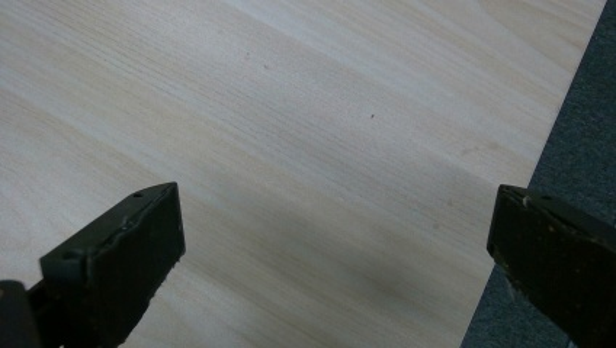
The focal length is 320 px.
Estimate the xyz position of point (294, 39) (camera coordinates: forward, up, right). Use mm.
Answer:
(142, 60, -6)

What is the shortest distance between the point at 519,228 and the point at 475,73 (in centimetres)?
9.1

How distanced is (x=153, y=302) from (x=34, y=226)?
0.186 ft

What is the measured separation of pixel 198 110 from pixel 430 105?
101 mm

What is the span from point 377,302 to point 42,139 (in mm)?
152

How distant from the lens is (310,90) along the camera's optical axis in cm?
13.8

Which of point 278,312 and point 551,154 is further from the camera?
point 551,154

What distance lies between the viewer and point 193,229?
126mm

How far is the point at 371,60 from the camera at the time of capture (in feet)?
0.464

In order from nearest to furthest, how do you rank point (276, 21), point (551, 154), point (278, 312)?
1. point (278, 312)
2. point (276, 21)
3. point (551, 154)

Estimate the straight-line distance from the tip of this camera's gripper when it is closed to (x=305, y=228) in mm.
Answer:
24

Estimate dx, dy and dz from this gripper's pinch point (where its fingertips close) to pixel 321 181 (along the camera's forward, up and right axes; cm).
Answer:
(1.9, 0.3, -0.3)

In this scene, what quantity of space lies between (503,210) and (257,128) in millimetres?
94

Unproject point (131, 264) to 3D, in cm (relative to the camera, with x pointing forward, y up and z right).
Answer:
(6.7, -1.9, -3.7)

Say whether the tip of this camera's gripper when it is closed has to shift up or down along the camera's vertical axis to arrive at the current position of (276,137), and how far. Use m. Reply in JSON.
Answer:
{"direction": "up", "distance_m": 0.022}

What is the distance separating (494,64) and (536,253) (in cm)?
10.4

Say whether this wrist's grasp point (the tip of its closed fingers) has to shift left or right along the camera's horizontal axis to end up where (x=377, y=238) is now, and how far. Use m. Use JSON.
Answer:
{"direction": "right", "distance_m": 0.019}

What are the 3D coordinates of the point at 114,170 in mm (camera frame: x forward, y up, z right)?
(129, 1, -79)

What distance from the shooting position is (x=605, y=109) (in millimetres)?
834

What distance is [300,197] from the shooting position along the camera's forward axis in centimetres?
13.0

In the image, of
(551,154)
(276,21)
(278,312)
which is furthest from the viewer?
(551,154)

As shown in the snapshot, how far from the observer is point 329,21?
0.473 ft

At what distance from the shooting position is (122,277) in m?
0.064

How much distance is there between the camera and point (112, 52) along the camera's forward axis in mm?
138

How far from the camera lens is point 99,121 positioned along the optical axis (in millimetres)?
132

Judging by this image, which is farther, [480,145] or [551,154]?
[551,154]

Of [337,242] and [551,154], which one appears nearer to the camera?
[337,242]
